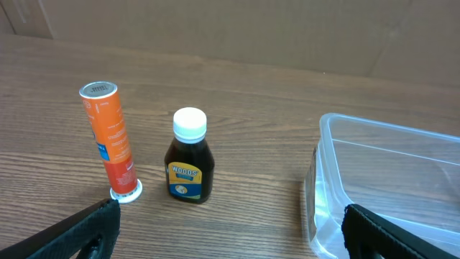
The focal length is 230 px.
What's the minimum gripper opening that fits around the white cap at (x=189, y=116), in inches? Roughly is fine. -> Approx. 1 in.
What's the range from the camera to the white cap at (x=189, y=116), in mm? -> Approx. 208 mm.
